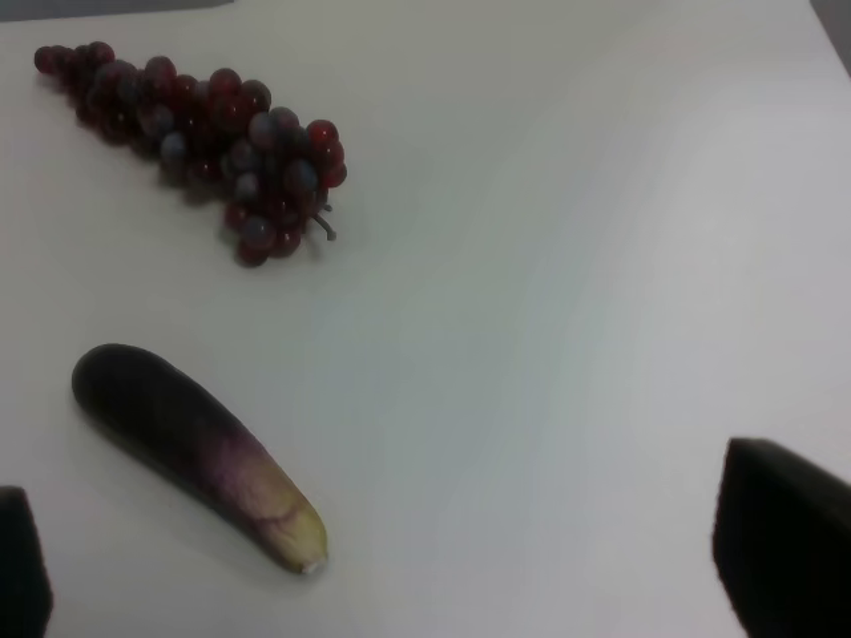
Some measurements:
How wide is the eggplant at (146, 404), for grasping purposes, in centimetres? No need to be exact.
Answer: 4 cm
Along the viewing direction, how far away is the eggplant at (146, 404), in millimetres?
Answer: 390 mm
